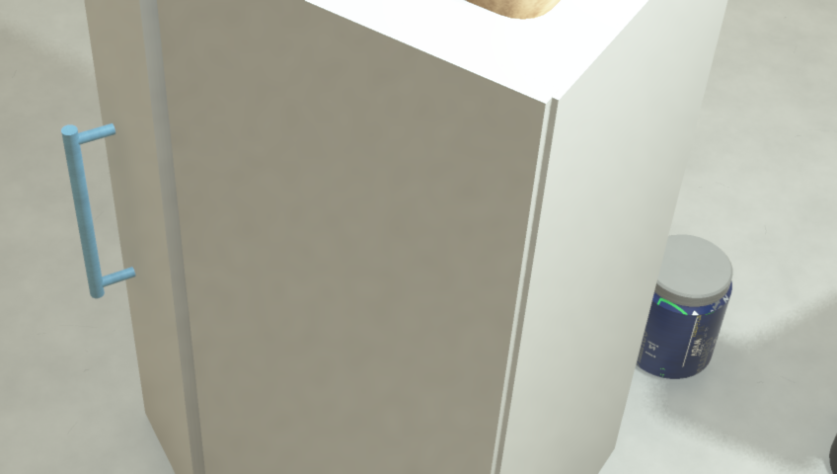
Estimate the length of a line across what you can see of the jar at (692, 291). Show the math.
Real span ≈ 13.2 cm
Endpoints: (671, 378), (706, 239)
Apparent span = √((706 - 671)² + (378 - 239)²) = 143 px
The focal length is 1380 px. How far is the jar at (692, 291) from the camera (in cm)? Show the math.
Distance = focal length · real span / apparent span = 1380 · 13.2 / 143 = 127.4 cm
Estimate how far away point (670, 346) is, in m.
1.24
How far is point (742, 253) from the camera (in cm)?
140.0
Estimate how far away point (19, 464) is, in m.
1.18
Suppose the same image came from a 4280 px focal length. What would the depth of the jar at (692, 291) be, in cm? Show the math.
Distance = focal length · real span / apparent span = 4280 · 13.2 / 143 = 395.1 cm
